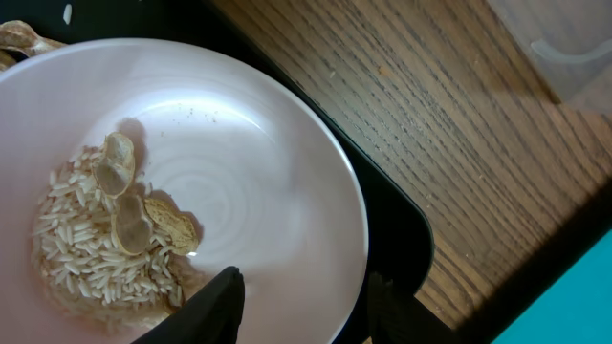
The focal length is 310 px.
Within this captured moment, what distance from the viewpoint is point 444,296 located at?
0.17 metres

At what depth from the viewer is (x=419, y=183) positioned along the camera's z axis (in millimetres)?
147

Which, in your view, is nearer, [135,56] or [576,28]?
[135,56]

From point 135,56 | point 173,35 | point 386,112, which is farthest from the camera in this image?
point 386,112

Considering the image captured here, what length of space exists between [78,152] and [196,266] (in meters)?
0.06

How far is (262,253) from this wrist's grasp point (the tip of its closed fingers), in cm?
4.6

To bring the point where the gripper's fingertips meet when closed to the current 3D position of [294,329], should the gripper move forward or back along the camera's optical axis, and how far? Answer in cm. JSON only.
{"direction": "forward", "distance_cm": 2.5}

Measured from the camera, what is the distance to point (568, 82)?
0.14 m

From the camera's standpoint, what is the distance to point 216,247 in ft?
0.45

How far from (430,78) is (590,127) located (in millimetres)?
88

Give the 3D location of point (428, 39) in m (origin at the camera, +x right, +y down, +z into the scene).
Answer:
(0.051, -0.056, 0.130)

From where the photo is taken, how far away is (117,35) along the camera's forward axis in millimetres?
112

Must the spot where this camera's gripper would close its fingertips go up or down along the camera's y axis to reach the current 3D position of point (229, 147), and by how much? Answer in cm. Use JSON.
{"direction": "up", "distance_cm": 4.4}

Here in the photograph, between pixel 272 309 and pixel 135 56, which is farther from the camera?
pixel 272 309

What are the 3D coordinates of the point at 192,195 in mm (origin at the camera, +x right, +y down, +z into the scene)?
(-48, 9, 129)

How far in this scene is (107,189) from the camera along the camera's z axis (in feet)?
0.37

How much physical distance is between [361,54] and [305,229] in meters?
0.08

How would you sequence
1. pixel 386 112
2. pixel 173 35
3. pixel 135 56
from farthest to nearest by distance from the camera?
pixel 386 112 > pixel 173 35 > pixel 135 56

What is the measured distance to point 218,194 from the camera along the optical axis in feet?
0.43

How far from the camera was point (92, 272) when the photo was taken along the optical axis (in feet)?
0.38

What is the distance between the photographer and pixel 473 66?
0.14 meters

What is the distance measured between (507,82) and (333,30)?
83 mm

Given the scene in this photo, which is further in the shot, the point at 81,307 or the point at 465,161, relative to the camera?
the point at 465,161

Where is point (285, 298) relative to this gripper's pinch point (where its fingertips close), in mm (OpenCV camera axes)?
(-8, 18, 33)

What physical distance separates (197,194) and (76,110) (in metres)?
0.05

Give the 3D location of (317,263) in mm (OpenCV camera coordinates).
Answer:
(4, 36, 124)

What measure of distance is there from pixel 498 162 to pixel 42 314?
0.20 m
